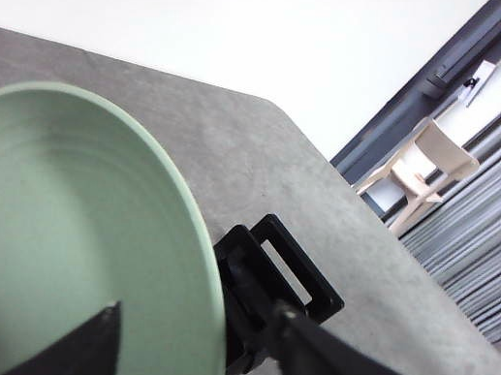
Relative to the jaws, the side-to-side position of the green plate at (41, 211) is 7 cm left.
The green plate lies ahead of the gripper tips, along the gripper axis, by 8 cm.
